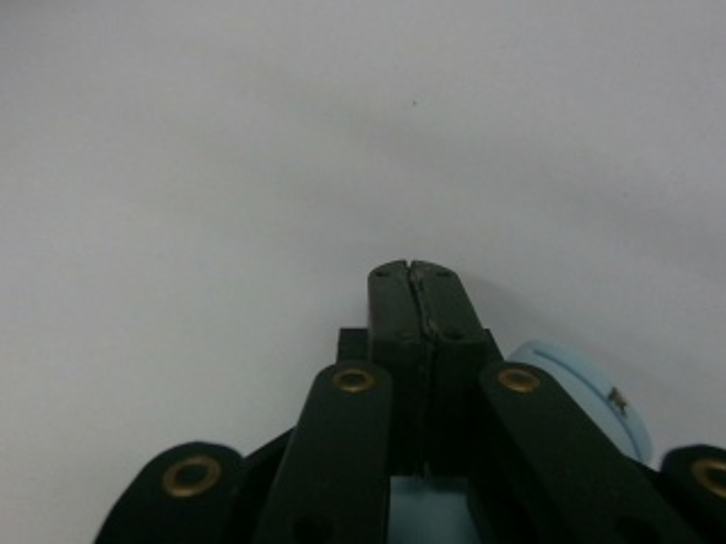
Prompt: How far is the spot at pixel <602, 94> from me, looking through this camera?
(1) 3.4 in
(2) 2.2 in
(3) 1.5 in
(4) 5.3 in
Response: 4

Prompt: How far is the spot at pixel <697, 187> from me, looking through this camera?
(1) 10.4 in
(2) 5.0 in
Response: 2

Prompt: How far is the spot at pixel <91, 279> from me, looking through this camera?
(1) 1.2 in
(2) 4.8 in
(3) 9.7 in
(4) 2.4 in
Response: 2

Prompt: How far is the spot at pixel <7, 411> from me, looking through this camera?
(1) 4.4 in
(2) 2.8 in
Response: 1

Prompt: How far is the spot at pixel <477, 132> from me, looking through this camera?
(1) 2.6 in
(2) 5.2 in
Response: 2

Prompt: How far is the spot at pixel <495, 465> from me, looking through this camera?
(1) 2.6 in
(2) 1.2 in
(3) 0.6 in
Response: 1

